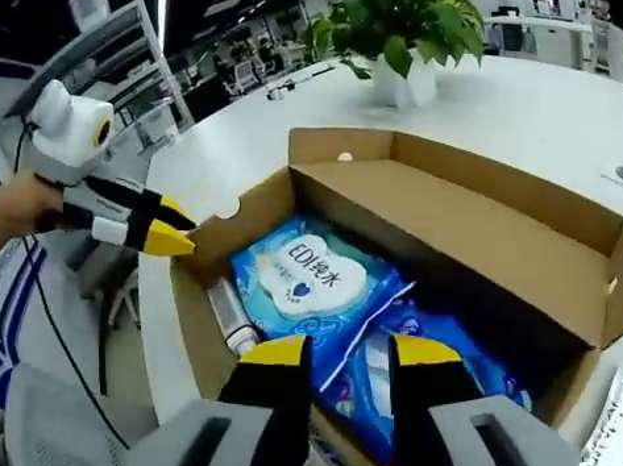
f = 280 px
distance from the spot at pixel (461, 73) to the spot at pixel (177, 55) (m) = 6.526
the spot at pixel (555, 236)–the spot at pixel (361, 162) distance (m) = 0.222
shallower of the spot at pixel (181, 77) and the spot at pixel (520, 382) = spot at pixel (520, 382)
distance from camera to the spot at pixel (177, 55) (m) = 4.812
